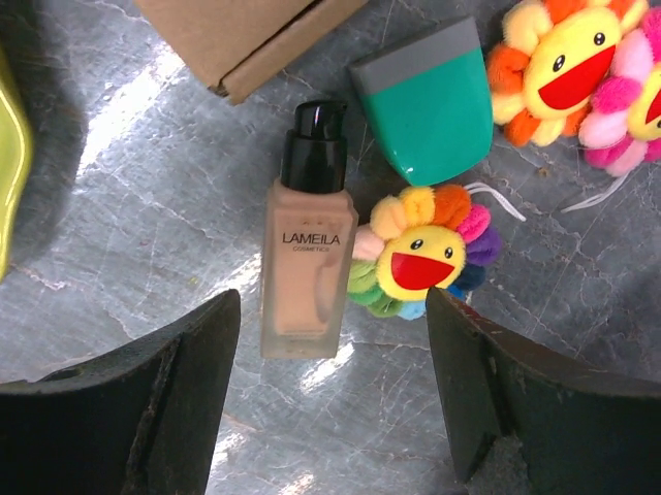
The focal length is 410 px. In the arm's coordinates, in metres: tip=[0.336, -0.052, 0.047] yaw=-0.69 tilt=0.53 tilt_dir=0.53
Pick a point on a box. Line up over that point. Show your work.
Box: at (234, 43)
Where the gripper would land: (329, 292)
Error right in the picture ≈ -0.027 m
Error up in the picture ≈ 0.081 m
Picture right, in the arm's axes = (cos(yaw), sin(yaw)) = (cos(-0.69), sin(-0.69)) = (0.771, -0.637)
Picture up, in the arm's axes = (-sin(yaw), cos(yaw)) = (0.637, 0.771)
Move = error right · picture right + error up · picture up = -0.027 · (0.771, -0.637) + 0.081 · (0.637, 0.771) = (0.031, 0.080) m
Target = tip + move = (0.336, -0.052) + (0.031, 0.080) = (0.367, 0.028) m
Distance to move = √(0.031² + 0.080²) = 0.086 m
Lined up before the move (within 0.02 m)? 0.086 ≥ 0.02, so no
